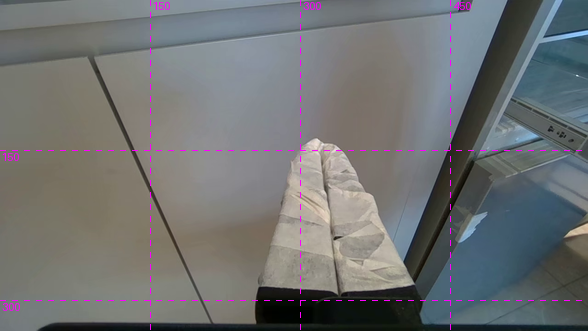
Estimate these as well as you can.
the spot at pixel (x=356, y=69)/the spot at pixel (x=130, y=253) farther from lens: The spot at pixel (x=130, y=253)
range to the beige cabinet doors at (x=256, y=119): 37.2 cm
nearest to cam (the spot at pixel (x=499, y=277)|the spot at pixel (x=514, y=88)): The spot at pixel (x=514, y=88)
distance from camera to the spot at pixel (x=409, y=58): 38.6 cm
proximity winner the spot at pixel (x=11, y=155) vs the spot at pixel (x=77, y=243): The spot at pixel (x=11, y=155)
